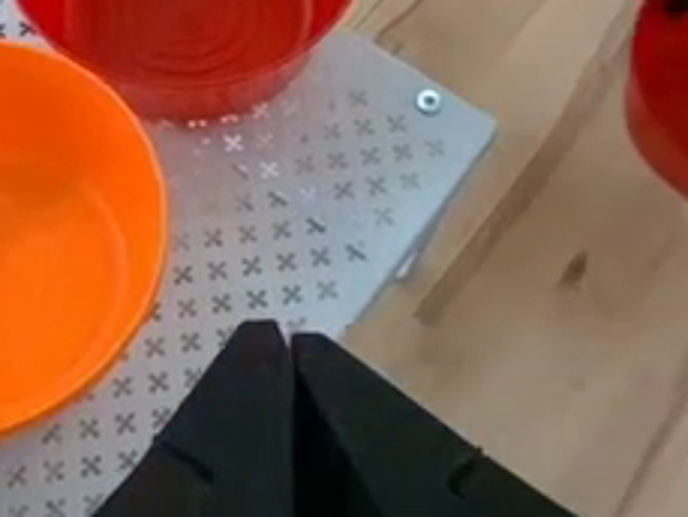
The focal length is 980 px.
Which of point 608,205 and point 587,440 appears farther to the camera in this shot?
point 608,205

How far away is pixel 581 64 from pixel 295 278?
272 mm

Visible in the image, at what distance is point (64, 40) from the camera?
12.62 inches

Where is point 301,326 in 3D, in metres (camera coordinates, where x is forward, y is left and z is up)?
(0.311, 0.015, -0.021)

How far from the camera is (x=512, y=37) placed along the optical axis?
1.725 ft

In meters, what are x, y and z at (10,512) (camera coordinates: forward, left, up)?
(0.278, 0.098, -0.074)

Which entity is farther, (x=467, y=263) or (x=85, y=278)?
(x=467, y=263)

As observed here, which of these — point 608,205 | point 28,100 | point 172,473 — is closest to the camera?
point 172,473

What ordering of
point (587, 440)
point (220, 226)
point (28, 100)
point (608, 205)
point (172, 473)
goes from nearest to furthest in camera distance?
point (172, 473), point (28, 100), point (220, 226), point (587, 440), point (608, 205)

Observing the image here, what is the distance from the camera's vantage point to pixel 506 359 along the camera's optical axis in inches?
18.12

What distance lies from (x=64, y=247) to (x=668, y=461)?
0.290m

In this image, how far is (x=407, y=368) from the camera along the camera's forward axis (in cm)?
45.3

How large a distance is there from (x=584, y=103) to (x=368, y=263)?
239 mm

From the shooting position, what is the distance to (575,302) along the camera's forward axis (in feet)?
1.560

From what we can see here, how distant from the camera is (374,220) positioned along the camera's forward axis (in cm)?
32.7

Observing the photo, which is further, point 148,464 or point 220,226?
point 220,226

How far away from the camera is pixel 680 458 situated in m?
0.453

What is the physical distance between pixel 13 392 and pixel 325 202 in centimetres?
11.8

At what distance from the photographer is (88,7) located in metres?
0.337

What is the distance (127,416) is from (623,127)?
0.322 m

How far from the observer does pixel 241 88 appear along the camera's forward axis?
30.2 centimetres

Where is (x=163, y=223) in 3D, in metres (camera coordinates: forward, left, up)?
(0.261, 0.050, 0.009)

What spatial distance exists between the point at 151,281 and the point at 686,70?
0.281 meters
